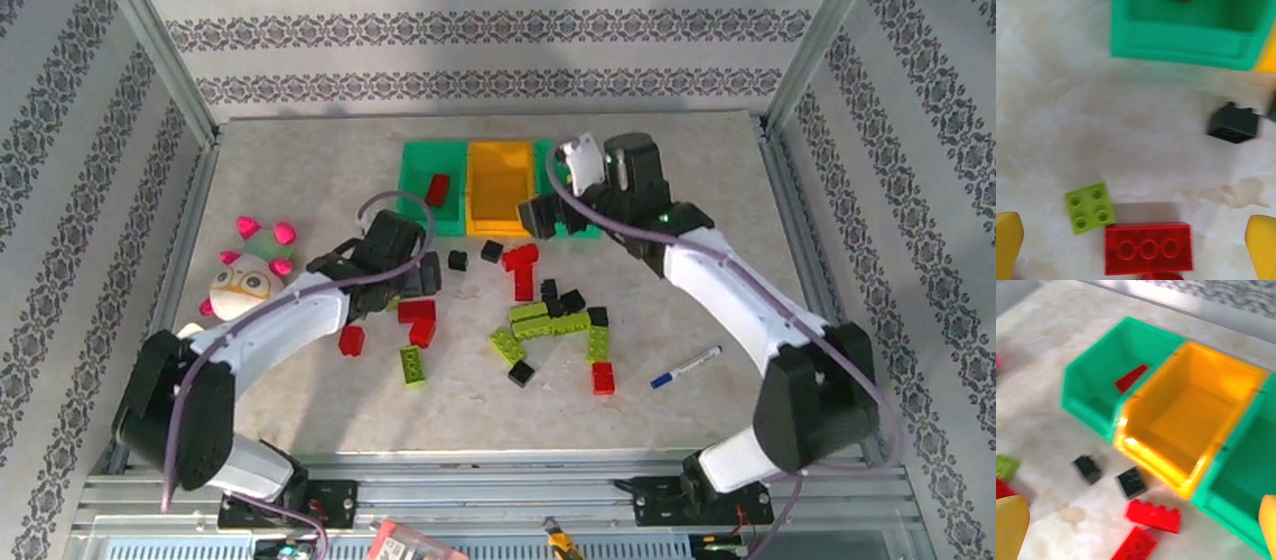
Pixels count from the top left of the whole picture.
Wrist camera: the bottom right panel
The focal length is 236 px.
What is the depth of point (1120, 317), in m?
0.520
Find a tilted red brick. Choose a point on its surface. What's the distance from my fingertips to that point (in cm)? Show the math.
Where the fingertips would meet: at (1145, 508), depth ≈ 9.3 cm
Tilted red brick: at (1131, 378), depth ≈ 38.8 cm
Forward = object depth - fingertip depth = 38.8 - 9.3 = 29.5 cm
Right of the fingertips ≈ -2.0 cm
Down from the fingertips ≈ -10.2 cm
Distance = √(forward² + right² + down²) = √(29.5² + (-2.0)² + (-10.2)²) = 31.3 cm
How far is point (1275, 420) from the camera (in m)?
0.326
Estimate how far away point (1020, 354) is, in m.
0.502
